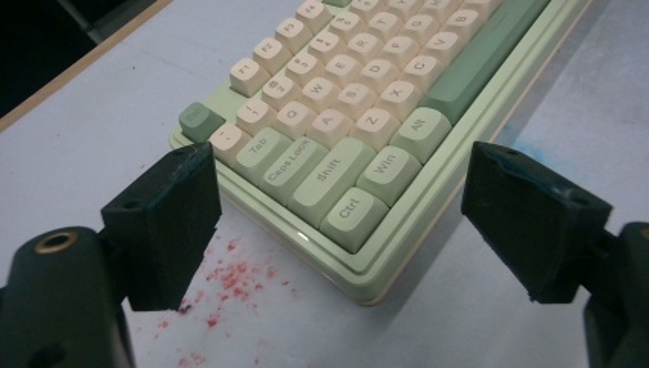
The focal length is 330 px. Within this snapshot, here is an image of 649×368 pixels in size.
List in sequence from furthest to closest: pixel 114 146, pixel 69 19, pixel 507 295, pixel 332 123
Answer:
pixel 69 19 > pixel 114 146 > pixel 332 123 > pixel 507 295

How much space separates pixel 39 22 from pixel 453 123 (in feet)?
5.515

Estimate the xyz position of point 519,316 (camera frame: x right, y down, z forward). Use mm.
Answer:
(68, 46, 115)

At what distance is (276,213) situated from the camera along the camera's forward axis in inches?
5.52

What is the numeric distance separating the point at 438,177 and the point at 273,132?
77mm

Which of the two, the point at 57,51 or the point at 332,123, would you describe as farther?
the point at 57,51

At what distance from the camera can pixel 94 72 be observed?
0.336 metres

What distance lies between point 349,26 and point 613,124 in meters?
0.133

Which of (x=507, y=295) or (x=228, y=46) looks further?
(x=228, y=46)

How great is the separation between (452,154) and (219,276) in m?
0.119

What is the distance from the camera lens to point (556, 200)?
2.75 inches

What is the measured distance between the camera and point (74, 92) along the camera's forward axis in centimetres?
32.4

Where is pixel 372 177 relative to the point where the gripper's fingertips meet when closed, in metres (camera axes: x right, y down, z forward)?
(0.014, 0.002, 0.023)

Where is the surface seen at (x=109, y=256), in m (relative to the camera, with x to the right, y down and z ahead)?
(-0.044, 0.015, 0.068)

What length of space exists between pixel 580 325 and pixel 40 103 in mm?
494

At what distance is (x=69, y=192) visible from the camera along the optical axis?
234 mm

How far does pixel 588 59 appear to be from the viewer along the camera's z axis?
165mm

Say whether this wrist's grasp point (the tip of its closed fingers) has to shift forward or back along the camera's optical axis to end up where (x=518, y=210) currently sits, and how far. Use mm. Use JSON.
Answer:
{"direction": "back", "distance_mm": 27}

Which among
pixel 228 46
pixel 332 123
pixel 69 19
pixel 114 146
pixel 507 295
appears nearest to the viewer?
pixel 507 295

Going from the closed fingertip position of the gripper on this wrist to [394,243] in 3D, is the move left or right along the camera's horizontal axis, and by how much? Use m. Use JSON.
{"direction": "right", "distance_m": 0.021}

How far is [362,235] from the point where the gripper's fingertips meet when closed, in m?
0.029

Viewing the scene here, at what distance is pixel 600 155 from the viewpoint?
5.41 inches

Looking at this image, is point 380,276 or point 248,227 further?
point 248,227

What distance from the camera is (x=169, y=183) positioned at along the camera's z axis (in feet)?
0.256

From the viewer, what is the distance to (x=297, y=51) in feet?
0.632

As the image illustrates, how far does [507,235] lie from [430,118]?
2.63 inches

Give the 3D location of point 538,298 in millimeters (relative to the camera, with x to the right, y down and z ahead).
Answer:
(49, 26, 76)
